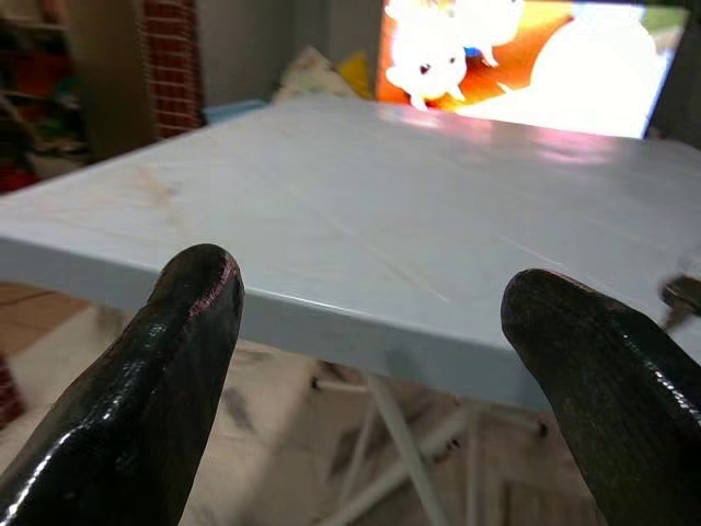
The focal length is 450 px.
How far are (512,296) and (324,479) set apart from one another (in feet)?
3.014

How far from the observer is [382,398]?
533 mm

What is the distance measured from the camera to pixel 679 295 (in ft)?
0.920

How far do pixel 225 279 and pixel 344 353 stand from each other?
0.195m

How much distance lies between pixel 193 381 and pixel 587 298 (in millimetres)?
71

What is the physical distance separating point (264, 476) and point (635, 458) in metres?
0.964

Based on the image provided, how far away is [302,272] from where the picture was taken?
303 mm

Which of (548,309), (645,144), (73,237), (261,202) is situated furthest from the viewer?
(645,144)

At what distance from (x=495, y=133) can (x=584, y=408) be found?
2.553 ft

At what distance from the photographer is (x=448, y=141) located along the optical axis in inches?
27.66

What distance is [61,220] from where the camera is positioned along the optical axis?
354mm

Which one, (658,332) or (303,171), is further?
(303,171)

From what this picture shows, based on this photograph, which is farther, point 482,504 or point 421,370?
point 482,504

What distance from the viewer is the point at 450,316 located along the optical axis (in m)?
0.266

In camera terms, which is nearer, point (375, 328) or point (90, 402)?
point (90, 402)

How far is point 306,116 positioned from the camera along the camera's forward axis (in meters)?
0.776

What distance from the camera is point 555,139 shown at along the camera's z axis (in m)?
0.777

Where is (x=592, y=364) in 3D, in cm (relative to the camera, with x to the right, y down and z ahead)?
(4.0, 1.7, 7.4)

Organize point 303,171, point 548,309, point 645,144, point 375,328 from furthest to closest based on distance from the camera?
point 645,144
point 303,171
point 375,328
point 548,309

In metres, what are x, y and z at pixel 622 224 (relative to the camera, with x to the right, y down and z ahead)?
(0.259, -0.038, 0.425)

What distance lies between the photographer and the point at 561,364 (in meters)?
0.083

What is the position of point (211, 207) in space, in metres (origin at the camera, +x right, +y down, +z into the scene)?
(-0.124, -0.049, 0.393)

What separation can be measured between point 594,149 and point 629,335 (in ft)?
2.622
